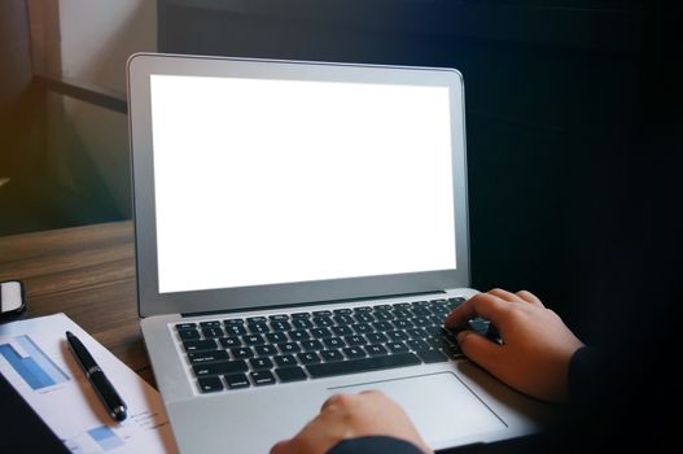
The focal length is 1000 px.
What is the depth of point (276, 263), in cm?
95.0
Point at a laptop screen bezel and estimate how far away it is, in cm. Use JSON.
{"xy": [288, 289], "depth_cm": 94.9}
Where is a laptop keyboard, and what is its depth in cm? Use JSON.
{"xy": [318, 343], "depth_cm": 87.1}
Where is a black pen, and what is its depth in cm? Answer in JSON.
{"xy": [97, 379], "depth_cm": 78.4}
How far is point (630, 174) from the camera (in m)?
1.02
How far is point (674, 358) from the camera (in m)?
0.58
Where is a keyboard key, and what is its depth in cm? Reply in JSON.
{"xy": [362, 365], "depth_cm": 84.3}
